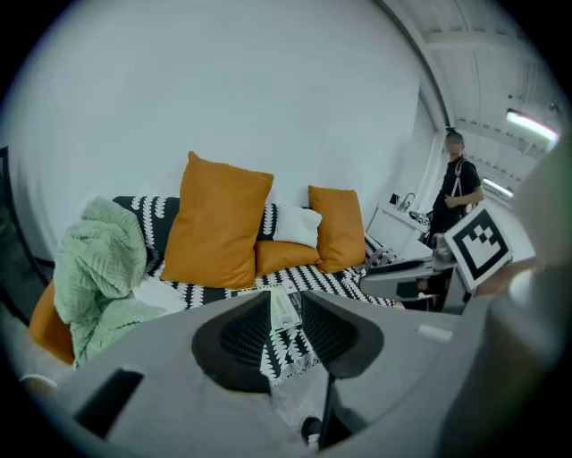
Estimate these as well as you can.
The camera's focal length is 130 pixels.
distance from camera to the surface at (173, 225) = 43.2 centimetres
distance from camera to the surface at (384, 249) = 79.2 centimetres
the book seen at (284, 309) depth (from camera) = 42.3 centimetres
camera depth of the surface at (202, 123) = 44.3 centimetres
depth of the surface at (311, 258) = 71.5 centimetres
the surface at (400, 159) z distance from camera = 109.8 centimetres
extra depth of the surface at (288, 183) over the surface at (231, 106) = 28.7 centimetres
the book seen at (284, 309) ↔ the surface at (384, 249) distance = 78.5 centimetres
